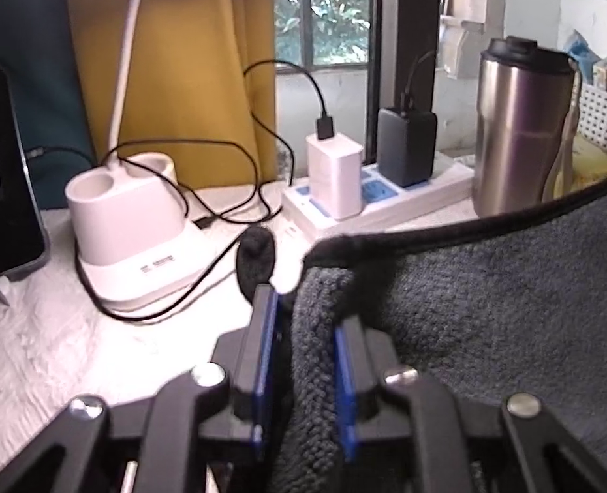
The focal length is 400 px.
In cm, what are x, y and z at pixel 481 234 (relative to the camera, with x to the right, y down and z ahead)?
(7.4, -0.4, 15.6)

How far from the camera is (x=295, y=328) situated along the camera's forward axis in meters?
0.107

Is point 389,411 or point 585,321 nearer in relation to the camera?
point 389,411

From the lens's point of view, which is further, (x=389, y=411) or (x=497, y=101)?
(x=497, y=101)

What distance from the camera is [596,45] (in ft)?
4.960

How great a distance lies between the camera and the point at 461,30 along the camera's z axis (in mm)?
1774

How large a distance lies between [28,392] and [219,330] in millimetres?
136

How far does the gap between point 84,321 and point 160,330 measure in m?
0.059

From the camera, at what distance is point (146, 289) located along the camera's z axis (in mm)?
268

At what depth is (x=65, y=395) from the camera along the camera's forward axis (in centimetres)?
19.9

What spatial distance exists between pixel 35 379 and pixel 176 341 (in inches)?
3.96

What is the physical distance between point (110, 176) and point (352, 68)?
198.7cm

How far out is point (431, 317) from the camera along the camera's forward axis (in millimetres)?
135

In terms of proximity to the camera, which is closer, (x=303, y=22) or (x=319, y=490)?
(x=319, y=490)

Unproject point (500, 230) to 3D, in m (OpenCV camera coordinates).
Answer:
(0.085, -0.005, 0.159)

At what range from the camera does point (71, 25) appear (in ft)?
0.778

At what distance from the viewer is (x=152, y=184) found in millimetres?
282
